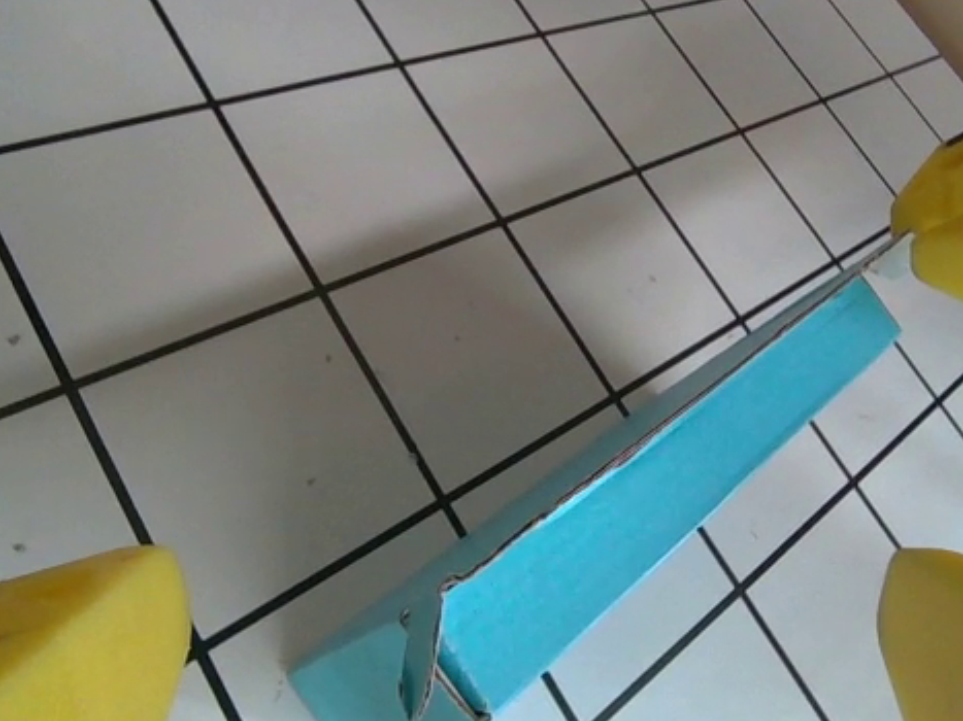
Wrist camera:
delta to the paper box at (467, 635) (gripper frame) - 13 mm to the left / 69 mm down / 52 mm forward
